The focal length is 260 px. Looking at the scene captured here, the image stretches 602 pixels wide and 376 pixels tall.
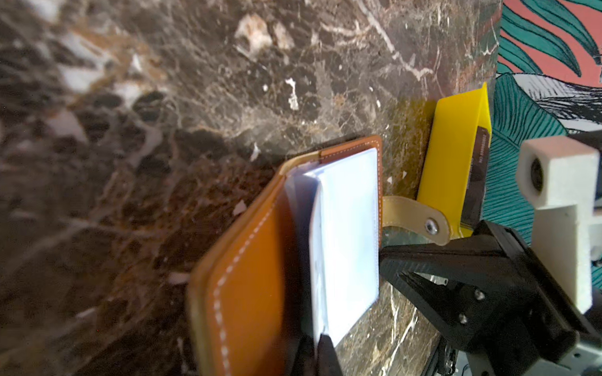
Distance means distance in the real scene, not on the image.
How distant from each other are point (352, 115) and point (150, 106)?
105mm

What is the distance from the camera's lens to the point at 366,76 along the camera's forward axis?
16.0 cm

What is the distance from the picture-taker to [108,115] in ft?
0.23

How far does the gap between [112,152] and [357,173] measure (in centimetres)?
10.5

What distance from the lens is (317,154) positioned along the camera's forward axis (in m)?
0.13

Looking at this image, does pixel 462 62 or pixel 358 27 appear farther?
pixel 462 62

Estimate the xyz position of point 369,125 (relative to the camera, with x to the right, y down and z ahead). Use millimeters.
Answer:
(44, -37, 167)

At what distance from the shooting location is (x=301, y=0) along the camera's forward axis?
115mm

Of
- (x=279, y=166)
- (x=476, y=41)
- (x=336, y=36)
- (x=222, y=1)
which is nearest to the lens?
(x=222, y=1)

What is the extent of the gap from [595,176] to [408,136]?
117 mm

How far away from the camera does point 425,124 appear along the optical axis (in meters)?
0.24

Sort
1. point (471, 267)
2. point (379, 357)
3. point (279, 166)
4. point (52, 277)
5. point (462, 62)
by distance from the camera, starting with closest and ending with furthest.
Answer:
point (52, 277) < point (279, 166) < point (471, 267) < point (379, 357) < point (462, 62)

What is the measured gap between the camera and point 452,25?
0.915 ft

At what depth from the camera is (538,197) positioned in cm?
13.8

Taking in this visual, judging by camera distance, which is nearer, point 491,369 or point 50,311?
point 50,311

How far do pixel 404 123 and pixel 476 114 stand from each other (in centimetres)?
7.1

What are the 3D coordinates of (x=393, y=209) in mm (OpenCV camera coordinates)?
(66, 14, 185)

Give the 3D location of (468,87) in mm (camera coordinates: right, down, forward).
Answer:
(231, -129, 357)

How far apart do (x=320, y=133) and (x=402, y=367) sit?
0.26 m

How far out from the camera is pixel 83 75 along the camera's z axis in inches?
2.60

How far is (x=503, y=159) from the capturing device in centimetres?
60.3
